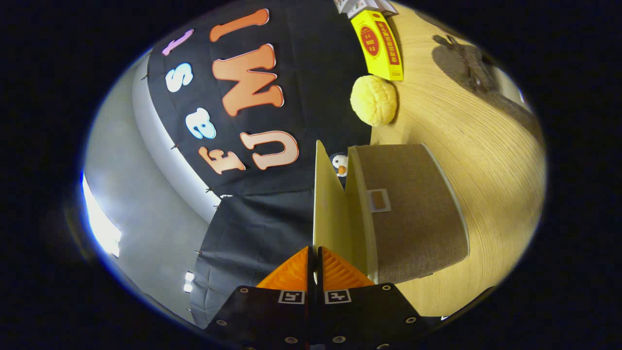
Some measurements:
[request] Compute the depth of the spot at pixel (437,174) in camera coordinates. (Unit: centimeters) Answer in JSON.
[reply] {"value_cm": 20.8}
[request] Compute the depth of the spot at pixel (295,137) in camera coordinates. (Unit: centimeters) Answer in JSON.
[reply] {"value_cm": 78.6}
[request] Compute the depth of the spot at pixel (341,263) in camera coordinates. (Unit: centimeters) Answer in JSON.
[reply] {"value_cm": 10.5}
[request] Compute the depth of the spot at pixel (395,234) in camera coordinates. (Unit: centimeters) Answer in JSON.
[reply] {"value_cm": 17.0}
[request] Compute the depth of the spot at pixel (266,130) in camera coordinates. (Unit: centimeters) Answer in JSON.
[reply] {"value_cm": 74.6}
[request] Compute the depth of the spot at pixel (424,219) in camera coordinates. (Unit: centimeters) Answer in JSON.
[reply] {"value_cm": 17.1}
